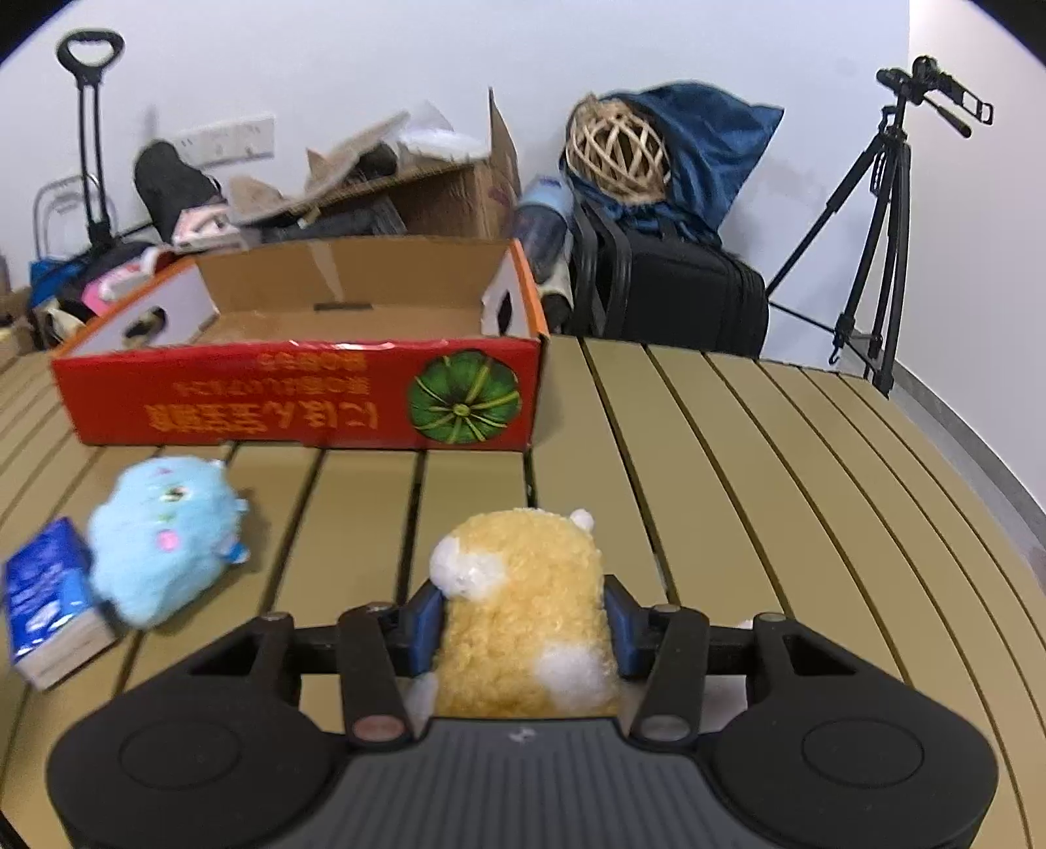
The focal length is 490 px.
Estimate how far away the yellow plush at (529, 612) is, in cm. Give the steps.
Actual span ≈ 3.9 cm
Edge pixels: (446, 616), (605, 610)
Span in pixels = √((605 - 446)² + (616 - 610)²) = 159 px
Distance from the camera = focal length · actual span / span in pixels = 490 · 3.9 / 159 = 12.0 cm
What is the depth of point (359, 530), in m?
0.225
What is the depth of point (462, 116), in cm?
73.5
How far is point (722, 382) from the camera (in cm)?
39.1
